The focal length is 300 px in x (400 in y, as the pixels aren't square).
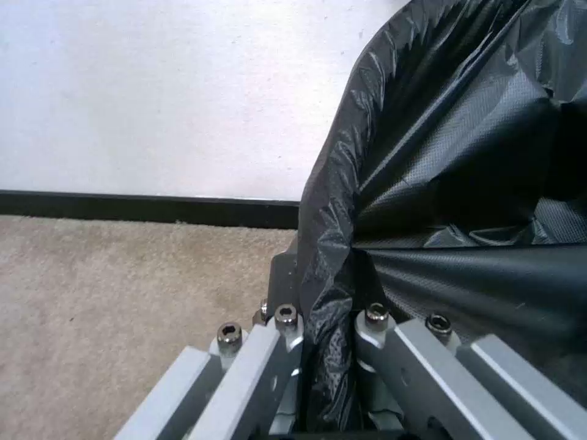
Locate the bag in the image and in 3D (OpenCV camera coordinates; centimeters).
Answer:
(439, 184), at (9.0, -1.8, 18.1)

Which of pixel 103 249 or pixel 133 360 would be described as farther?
pixel 103 249

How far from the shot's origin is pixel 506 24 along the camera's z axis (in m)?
0.159

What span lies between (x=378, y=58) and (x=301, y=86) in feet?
1.150

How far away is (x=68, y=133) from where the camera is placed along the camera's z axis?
558 mm

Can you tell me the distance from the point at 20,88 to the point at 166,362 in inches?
17.49

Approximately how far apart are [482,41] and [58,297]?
2.260 ft

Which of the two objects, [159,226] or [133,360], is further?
[159,226]

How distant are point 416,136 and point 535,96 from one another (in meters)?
0.066

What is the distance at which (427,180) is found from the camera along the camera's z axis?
0.591 ft

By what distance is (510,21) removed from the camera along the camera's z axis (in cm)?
15.8

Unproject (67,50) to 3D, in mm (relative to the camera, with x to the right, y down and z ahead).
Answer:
(-364, -212, 477)

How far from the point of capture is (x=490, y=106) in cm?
16.8

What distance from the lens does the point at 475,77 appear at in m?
0.166

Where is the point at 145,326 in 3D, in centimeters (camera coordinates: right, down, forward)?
(-25.3, 13.1, 51.0)

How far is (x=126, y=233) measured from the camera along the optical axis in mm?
634

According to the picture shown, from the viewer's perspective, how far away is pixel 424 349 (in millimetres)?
80

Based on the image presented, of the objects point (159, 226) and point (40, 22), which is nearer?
point (40, 22)
